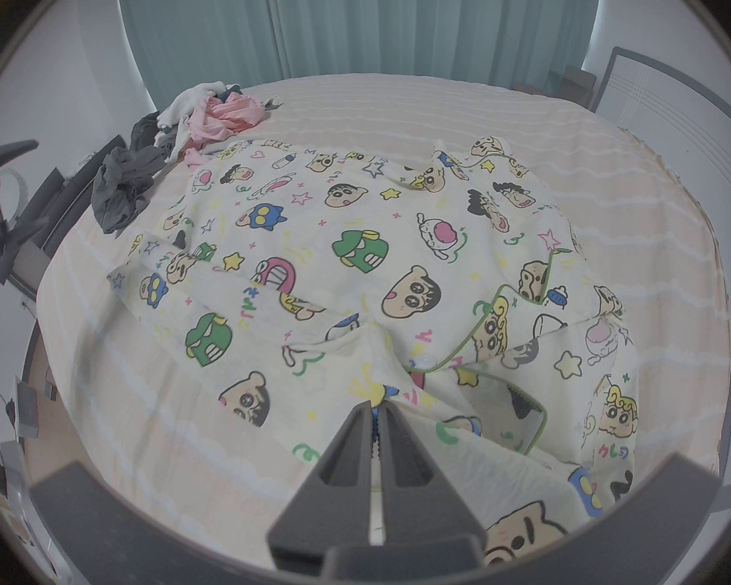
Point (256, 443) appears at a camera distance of one hundred twenty millimetres.
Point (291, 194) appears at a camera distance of two hundred thirty-eight millimetres.
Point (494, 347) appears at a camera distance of one hundred thirty-four millimetres.
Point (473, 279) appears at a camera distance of one hundred fifty-six millimetres.
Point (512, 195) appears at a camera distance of two hundred seventeen millimetres.
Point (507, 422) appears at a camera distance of one hundred fifteen millimetres.
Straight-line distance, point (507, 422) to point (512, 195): two hundred forty-five millimetres.
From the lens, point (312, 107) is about four hundred forty-three millimetres away.
